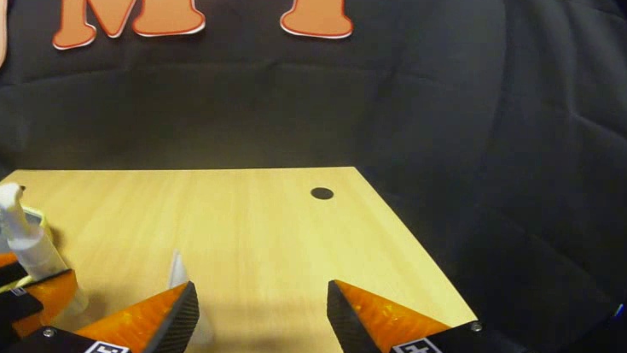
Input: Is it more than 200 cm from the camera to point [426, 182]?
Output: no
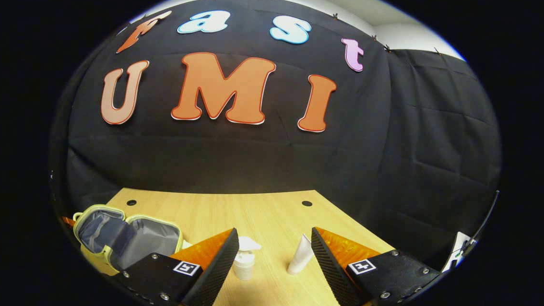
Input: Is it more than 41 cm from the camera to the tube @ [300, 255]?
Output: no
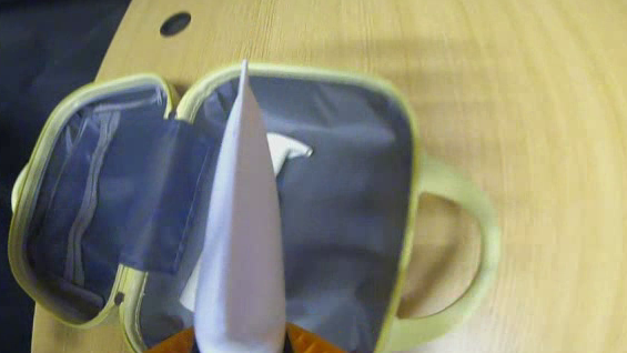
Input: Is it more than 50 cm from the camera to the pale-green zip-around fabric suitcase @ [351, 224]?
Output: no
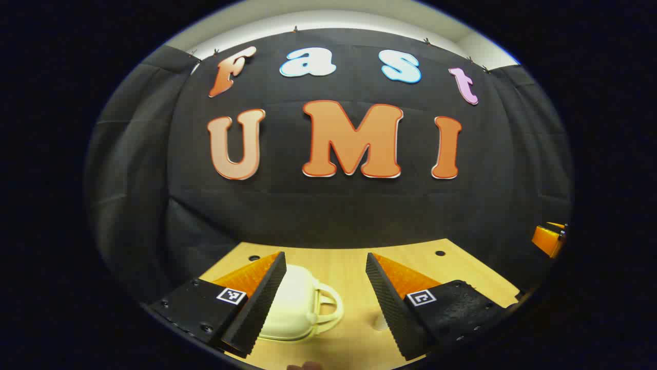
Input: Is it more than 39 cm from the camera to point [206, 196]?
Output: yes
